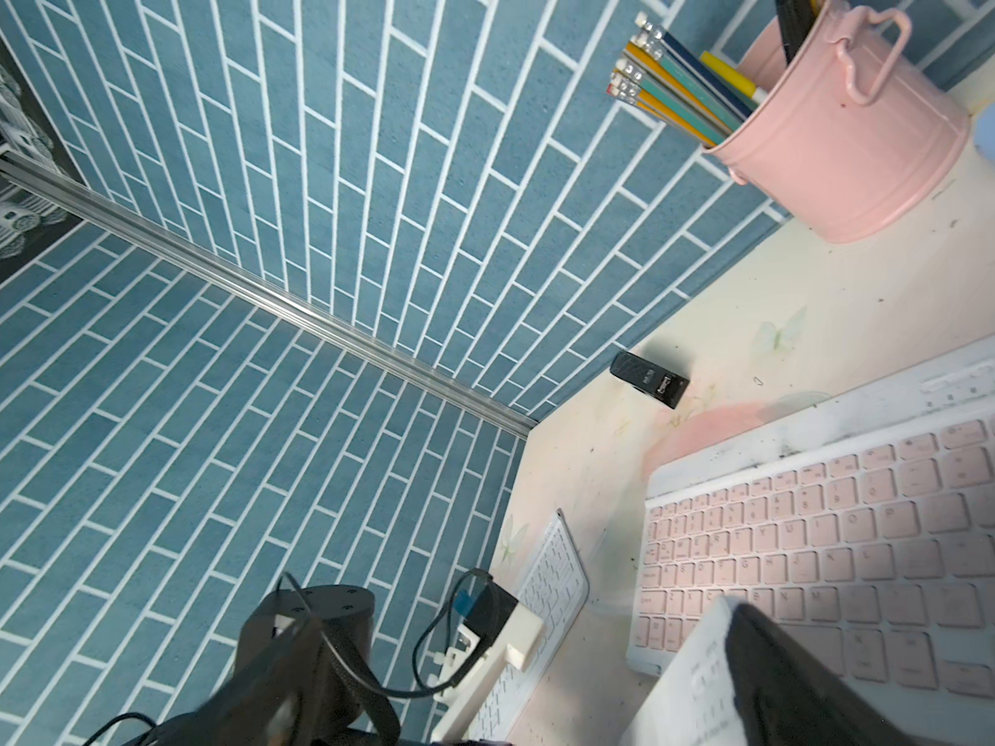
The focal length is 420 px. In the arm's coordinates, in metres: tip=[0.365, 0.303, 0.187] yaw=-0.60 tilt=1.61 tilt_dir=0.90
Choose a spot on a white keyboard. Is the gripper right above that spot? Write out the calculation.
White keyboard: pixel (913, 539)
Going straight down, the gripper lands: below the picture
Gap right in the picture ≈ 0.044 m
Gap up in the picture ≈ 0.079 m
Picture right, in the arm's axes = (cos(yaw), sin(yaw)) = (cos(-0.60), sin(-0.60)) = (0.825, -0.565)
Picture up, in the arm's axes = (-sin(yaw), cos(yaw)) = (0.565, 0.825)
Move = gap right × picture right + gap up × picture up = 0.044 × (0.825, -0.565) + 0.079 × (0.565, 0.825) = (0.081, 0.040) m
Goal = tip + move = (0.365, 0.303) + (0.081, 0.040) = (0.446, 0.343) m
Distance to move = √(0.081² + 0.040²) = 0.090 m
Lined up (within 0.02 m)? 0.090 ≥ 0.02, so no
